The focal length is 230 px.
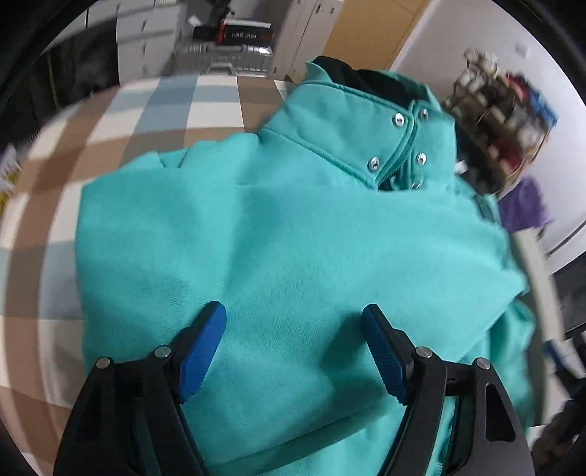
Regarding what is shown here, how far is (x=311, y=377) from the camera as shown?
10.0 centimetres

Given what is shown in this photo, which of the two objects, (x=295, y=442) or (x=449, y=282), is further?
(x=449, y=282)

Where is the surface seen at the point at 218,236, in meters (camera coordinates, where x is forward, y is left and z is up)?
(0.123, 0.042, 0.008)

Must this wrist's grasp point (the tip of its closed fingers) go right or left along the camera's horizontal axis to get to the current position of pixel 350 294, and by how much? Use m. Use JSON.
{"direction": "right", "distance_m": 0.031}

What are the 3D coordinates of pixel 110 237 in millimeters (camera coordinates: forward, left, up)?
(105, 110, 8)

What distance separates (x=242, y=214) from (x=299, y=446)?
13.5 cm

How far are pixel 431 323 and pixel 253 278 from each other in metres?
0.111

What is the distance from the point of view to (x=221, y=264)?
0.118m

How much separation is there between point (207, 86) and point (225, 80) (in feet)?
0.113

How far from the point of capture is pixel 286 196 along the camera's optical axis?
138 millimetres

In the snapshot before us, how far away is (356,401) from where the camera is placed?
0.097 m

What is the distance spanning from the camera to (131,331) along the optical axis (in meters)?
0.089

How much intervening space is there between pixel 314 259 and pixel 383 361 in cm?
6.4

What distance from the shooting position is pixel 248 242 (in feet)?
0.411

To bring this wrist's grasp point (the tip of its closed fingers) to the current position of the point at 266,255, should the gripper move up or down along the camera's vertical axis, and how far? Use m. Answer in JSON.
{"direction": "up", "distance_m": 0.032}

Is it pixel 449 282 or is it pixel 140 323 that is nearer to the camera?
pixel 140 323

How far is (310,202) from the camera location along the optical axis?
138 millimetres

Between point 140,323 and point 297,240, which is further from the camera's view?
point 297,240

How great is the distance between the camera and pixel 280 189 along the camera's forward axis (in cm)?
14.1

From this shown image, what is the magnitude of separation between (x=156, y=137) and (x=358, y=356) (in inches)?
9.22

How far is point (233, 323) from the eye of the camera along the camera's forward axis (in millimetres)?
108

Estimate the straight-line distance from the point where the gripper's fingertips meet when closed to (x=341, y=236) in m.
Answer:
0.051

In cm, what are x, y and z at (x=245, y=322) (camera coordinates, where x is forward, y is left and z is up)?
(10.8, 2.4, -3.6)

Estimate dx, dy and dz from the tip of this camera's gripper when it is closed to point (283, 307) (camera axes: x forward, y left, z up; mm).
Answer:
(-19, 5, 7)

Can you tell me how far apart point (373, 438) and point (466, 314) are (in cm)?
10.6
